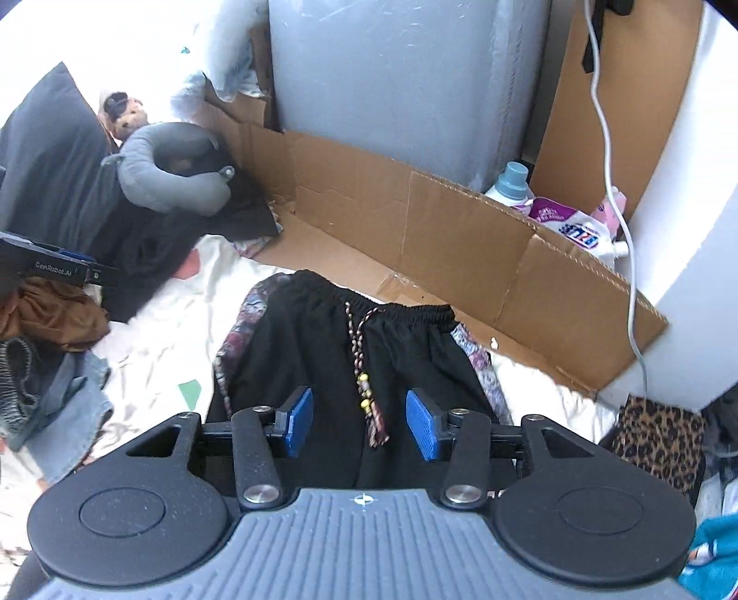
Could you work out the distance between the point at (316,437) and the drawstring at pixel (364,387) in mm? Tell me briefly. Estimated: 96 mm.
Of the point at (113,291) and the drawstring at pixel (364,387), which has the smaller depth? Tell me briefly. The nearer one is the drawstring at pixel (364,387).
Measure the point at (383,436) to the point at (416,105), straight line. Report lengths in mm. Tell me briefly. approx 477 mm
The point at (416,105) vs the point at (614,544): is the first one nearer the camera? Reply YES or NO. NO
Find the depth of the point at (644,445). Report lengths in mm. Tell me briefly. It's roughly 336 mm from the lens.
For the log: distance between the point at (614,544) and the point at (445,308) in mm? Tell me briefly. Somewhere around 510 mm.
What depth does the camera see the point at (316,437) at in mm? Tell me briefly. 433 mm, roughly.
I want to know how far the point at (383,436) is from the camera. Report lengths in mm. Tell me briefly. 424 mm or so.
